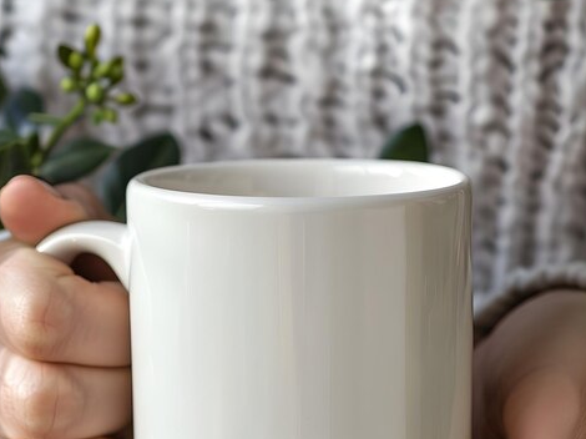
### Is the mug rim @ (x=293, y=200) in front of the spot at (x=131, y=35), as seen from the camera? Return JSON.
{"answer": true}

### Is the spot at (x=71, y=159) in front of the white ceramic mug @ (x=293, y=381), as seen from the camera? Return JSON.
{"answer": false}

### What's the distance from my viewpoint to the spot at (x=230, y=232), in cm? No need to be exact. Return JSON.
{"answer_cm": 38}

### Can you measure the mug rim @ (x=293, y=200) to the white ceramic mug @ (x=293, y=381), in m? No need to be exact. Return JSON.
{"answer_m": 0.04}

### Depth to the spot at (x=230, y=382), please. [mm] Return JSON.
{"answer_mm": 388}

